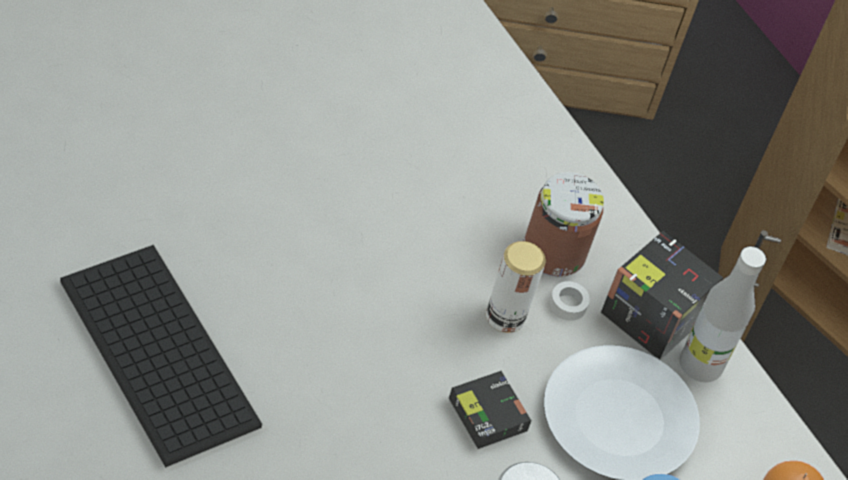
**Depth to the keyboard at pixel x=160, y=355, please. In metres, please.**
2.28 metres

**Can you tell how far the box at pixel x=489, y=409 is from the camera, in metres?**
2.30 metres

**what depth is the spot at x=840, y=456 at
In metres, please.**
3.40 metres

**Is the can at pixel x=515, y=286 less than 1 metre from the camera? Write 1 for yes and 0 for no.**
0

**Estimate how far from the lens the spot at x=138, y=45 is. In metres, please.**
2.61 metres

